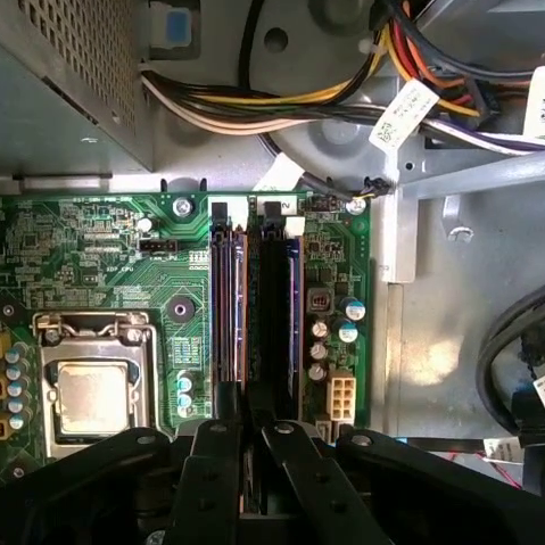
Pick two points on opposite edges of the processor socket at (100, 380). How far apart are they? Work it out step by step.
Real span ≈ 4.7 cm
Endpoints: (41, 386), (149, 376)
Span in the image = √((149 - 41)² + (386 - 376)²) = 108 px
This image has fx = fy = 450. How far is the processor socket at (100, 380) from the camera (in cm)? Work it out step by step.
Distance = focal length · real span / span in the image = 450 · 4.7 / 108 = 19.6 cm
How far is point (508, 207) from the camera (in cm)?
20.2
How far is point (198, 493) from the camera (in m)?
0.083
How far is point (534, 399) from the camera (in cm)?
19.5
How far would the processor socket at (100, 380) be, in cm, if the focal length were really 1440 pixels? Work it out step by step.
Distance = focal length · real span / span in the image = 1440 · 4.7 / 108 = 62.7 cm
